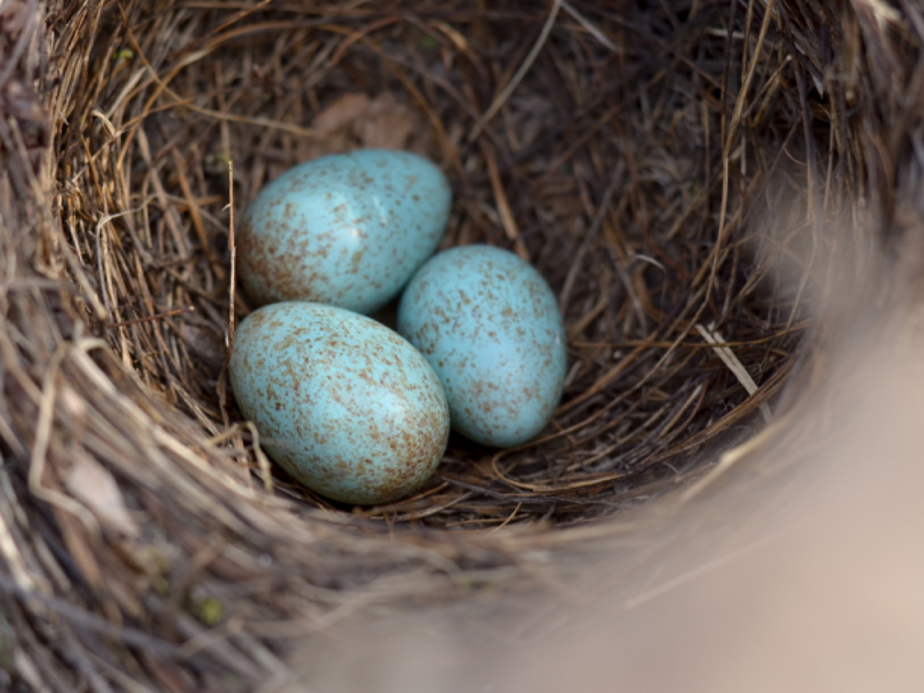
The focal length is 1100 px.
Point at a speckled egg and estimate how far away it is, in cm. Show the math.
Position in the image: (340, 400)
Opposite edges: (239, 325), (431, 473)
Apparent size = sqrt((431 - 239)**2 + (473 - 325)**2) = 242 px
Physical size ~ 2.9 cm
Depth = focal length * physical size / apparent size = 1100 * 2.9 / 242 = 13.2 cm
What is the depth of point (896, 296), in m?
0.11
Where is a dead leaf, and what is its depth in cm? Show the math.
Position in the image: (360, 126)
Opposite edges: (298, 141), (417, 113)
Apparent size = sqrt((417 - 298)**2 + (141 - 113)**2) = 122 px
Physical size ~ 1.9 cm
Depth = focal length * physical size / apparent size = 1100 * 1.9 / 122 = 17.1 cm
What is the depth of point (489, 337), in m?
0.14
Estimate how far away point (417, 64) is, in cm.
16.7
